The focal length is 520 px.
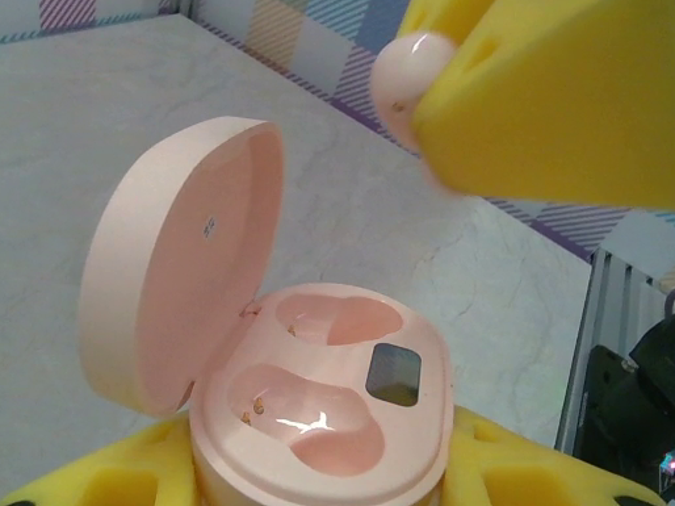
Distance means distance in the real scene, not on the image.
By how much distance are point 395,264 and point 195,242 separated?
46.7cm

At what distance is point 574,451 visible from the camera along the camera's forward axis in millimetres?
435

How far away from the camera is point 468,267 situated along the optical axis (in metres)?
0.576

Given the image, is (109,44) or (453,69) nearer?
(453,69)

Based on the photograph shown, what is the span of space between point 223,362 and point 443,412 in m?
0.036

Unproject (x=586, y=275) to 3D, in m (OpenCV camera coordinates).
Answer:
(0.310, 0.028, 0.653)

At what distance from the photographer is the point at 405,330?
0.098 m

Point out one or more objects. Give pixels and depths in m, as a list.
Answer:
- lid (183, 283): 0.073 m
- open pink charging case (325, 412): 0.080 m

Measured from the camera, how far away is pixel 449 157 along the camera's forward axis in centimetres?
7.5

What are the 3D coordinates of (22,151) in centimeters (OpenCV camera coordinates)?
(-29.0, -9.3, 46.0)

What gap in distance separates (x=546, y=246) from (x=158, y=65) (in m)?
0.554

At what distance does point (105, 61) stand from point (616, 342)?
26.80 inches

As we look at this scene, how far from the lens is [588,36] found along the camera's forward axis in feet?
0.177

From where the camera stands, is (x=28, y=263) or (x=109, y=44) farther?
(x=109, y=44)

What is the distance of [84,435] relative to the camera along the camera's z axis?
0.308 m

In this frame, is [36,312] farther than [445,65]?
Yes

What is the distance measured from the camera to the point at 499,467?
7.4cm

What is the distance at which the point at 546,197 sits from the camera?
0.072 m
